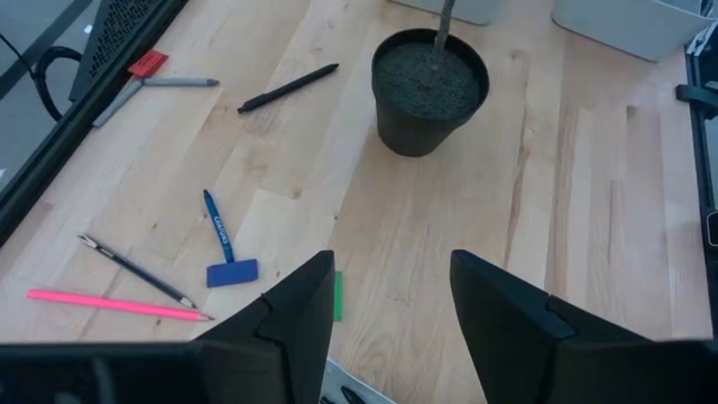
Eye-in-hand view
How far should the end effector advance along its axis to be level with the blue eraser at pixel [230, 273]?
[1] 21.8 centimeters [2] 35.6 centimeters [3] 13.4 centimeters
1
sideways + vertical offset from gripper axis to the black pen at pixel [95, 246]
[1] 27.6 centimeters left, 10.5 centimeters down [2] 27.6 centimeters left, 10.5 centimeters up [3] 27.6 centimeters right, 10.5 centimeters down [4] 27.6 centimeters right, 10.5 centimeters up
1
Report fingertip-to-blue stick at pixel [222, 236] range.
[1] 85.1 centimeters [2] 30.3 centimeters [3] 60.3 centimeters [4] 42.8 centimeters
2
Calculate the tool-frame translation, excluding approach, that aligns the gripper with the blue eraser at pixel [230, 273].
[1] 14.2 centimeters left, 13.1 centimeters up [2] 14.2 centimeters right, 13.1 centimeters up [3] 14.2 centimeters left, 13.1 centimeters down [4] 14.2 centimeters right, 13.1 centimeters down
3
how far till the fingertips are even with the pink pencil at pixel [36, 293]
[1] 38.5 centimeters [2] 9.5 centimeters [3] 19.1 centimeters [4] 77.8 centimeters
3
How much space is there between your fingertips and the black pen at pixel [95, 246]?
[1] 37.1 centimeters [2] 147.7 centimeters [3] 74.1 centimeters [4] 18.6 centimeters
1
